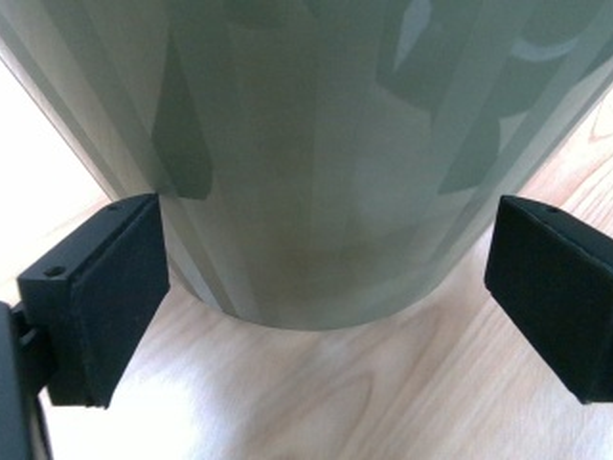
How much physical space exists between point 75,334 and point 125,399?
92 millimetres

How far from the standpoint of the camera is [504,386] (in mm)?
150

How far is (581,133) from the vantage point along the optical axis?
22.4 centimetres

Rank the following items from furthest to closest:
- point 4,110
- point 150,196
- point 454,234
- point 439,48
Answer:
point 4,110, point 454,234, point 150,196, point 439,48

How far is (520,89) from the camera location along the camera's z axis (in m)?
0.077

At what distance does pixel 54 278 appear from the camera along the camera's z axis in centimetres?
6.4

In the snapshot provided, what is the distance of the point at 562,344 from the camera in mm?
79

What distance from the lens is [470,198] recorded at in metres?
0.094

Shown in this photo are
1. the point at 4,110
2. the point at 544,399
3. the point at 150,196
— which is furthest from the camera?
the point at 4,110

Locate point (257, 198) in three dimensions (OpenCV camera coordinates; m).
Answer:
(-0.011, -0.007, 0.096)

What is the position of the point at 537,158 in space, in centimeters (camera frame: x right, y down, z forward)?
(5.3, -1.7, 9.6)

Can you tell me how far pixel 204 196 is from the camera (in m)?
0.099

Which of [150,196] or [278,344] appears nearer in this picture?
[150,196]

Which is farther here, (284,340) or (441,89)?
(284,340)

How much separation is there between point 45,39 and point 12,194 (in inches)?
6.06

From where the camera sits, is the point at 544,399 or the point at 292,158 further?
the point at 544,399

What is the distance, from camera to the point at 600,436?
0.141m

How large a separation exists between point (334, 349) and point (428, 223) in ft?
0.226

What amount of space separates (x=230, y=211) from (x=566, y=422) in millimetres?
136

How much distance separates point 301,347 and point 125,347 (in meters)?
0.085

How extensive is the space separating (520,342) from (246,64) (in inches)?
5.83

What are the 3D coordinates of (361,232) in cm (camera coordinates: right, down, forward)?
(1.4, 0.1, 10.7)

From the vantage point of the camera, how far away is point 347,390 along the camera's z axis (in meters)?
0.148
